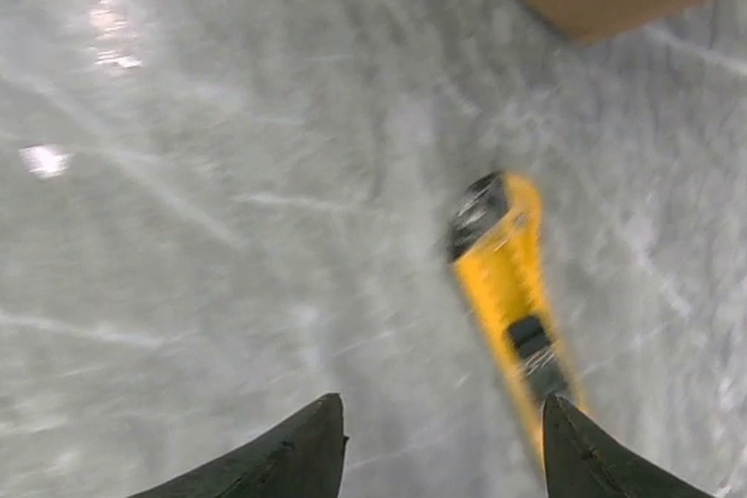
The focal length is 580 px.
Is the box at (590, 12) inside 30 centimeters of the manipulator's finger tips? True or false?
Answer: True
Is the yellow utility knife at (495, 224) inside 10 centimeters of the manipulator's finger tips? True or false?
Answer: True
